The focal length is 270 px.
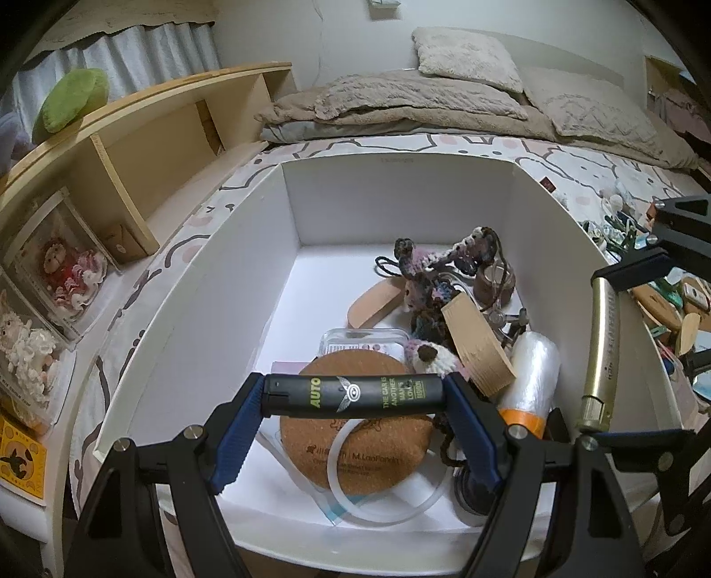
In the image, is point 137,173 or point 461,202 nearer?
point 461,202

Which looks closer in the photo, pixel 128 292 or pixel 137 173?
pixel 128 292

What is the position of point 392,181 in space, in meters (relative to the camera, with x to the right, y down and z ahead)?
(0.043, -0.133, 0.270)

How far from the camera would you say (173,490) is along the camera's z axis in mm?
46

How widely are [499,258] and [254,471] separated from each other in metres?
0.279

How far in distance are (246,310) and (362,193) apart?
0.574 feet

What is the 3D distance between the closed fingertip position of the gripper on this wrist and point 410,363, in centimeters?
5.8

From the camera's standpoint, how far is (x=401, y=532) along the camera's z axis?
0.127m

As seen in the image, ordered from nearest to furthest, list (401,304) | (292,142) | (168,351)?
(168,351) → (401,304) → (292,142)

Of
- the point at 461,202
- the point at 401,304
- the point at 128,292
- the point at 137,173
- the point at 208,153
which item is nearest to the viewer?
the point at 401,304

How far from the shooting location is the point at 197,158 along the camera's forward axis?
2.399 feet

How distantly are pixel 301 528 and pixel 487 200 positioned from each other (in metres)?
0.349

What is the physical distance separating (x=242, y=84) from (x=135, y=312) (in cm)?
84.7

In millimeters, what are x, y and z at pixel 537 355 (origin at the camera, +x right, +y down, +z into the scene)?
(133, 36, 162)

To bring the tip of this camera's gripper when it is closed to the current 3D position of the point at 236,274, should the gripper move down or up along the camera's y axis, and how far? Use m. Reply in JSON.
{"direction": "up", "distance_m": 0.059}

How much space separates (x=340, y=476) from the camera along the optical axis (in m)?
0.138

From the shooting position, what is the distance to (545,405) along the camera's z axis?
13.7cm

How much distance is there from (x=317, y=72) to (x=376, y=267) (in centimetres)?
114.6

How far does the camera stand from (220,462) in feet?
0.210

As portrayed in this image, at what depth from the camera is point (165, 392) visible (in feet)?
0.389

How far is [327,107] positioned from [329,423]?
0.826 meters

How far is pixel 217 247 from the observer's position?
172mm

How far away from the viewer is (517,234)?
25.0 cm

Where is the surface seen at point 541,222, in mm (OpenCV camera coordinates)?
(169, -74, 194)

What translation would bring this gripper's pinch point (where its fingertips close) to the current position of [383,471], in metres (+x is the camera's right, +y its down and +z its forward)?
(0.018, 0.063, 0.009)

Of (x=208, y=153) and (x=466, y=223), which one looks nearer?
(x=466, y=223)

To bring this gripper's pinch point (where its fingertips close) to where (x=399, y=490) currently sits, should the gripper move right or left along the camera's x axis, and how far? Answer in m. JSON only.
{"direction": "right", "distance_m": 0.031}
